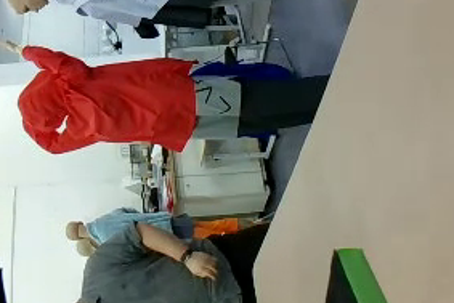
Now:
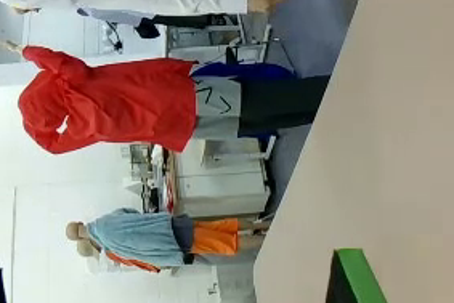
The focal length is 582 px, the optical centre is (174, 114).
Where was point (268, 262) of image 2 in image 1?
[268, 262]
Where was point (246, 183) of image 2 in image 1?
[246, 183]
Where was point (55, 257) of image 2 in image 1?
[55, 257]
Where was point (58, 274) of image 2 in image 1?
[58, 274]
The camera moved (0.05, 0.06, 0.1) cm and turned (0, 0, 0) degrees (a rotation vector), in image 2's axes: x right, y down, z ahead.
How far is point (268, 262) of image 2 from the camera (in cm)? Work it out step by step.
Match in image 1: (268, 262)
Lens distortion: small
With the camera's turn undone = (268, 262) rotated by (0, 0, 0) degrees = (268, 262)
Shift in x = 268 - 268 = 0 px, too small to triangulate
Estimated depth ≈ 115.8 cm
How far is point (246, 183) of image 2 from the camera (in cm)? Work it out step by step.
Match in image 1: (246, 183)
Lens distortion: small
With the camera's turn undone = (246, 183) rotated by (0, 0, 0) degrees = (246, 183)
Shift in x = 246 - 246 = 0 px, too small to triangulate
Estimated depth ≈ 484.8 cm
